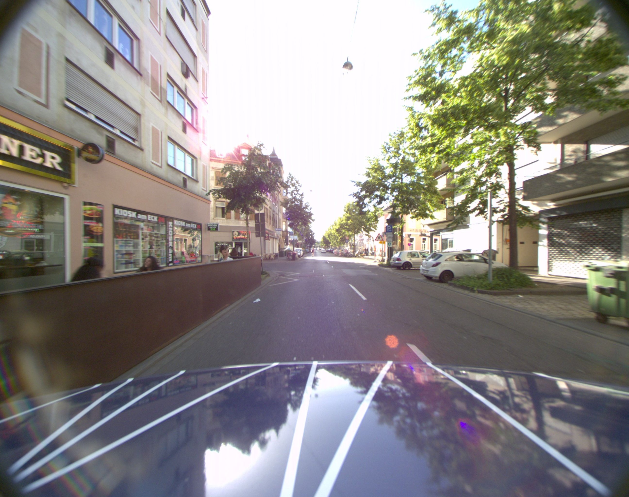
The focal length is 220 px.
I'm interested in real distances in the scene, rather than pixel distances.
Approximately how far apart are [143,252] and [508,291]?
45.5ft

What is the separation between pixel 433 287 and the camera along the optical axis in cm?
1002

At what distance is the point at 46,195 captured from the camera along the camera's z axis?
5.51m

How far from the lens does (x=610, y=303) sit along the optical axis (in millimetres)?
4319

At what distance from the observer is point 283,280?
12.1 m

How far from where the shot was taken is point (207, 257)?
13298mm

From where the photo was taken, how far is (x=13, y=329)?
179cm

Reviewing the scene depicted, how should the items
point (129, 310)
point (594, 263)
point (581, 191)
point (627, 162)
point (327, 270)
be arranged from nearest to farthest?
1. point (129, 310)
2. point (627, 162)
3. point (581, 191)
4. point (594, 263)
5. point (327, 270)

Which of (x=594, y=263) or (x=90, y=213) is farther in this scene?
(x=594, y=263)

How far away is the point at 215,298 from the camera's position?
5.31 meters

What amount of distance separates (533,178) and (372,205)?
10884 millimetres

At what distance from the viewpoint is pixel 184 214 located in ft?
37.3

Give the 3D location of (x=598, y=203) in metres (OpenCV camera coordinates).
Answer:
(12.49, -2.11, 9.77)

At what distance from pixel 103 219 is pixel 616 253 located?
757 inches

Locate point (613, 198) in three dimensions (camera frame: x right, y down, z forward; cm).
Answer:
(1221, -216, 905)

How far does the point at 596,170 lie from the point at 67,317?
50.6 ft

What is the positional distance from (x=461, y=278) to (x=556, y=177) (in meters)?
6.33

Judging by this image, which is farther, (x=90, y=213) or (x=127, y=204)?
(x=127, y=204)

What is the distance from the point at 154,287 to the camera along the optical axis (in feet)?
11.1

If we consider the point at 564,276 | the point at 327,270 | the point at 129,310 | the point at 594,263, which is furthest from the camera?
the point at 327,270

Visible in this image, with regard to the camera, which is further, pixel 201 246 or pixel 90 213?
pixel 201 246

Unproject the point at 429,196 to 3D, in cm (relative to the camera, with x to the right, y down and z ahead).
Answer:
(953, -456, 1851)

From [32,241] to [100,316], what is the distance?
6.84 meters
